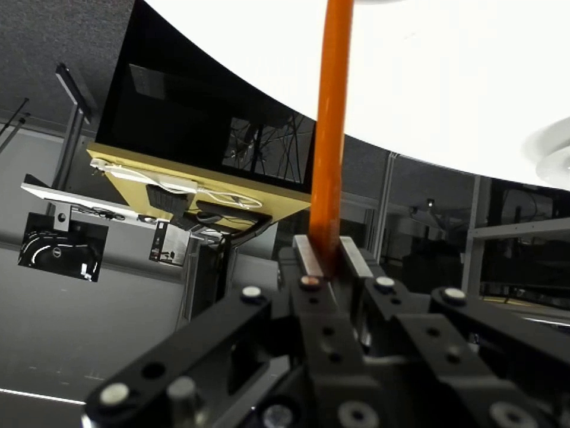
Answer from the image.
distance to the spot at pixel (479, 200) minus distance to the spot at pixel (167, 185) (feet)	4.9
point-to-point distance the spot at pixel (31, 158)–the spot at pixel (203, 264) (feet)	9.9
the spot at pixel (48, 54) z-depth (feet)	6.9
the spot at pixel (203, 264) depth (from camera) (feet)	3.9
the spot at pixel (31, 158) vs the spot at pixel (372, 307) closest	spot at pixel (372, 307)
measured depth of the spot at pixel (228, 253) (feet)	4.3
